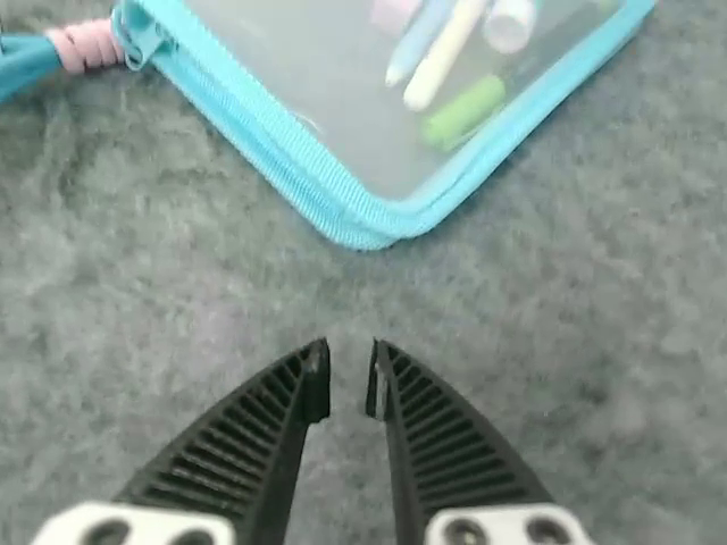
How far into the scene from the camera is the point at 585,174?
21.3cm

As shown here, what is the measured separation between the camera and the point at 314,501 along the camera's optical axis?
0.494ft

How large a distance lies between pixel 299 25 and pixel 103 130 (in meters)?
0.089

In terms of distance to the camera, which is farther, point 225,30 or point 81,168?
point 225,30

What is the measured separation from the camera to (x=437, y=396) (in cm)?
10.8

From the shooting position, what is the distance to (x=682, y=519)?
0.550 feet

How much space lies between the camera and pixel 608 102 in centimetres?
22.9

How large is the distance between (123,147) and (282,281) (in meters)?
0.073

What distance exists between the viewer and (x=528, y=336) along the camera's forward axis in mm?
183

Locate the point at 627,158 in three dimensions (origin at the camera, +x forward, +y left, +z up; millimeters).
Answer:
(220, -108, 49)

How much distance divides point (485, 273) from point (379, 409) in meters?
0.088

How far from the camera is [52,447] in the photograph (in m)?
0.143

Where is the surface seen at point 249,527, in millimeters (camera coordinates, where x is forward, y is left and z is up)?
(75, 18, -37)

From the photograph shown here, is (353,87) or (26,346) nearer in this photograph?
(26,346)

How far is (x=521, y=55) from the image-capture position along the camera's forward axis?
0.758 ft

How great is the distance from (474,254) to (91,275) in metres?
0.130

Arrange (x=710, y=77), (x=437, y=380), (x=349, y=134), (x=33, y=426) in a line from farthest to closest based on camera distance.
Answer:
(x=710, y=77) > (x=349, y=134) > (x=33, y=426) > (x=437, y=380)

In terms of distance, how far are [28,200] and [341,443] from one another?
12.7 cm

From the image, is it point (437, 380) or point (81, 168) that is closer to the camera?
point (437, 380)

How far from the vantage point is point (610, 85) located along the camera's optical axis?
0.766 ft

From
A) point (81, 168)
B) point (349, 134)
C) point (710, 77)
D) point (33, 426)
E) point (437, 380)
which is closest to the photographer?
point (437, 380)

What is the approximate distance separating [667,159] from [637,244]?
4.8 cm

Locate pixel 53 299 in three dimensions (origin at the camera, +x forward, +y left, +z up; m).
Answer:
(0.157, 0.098, -0.008)
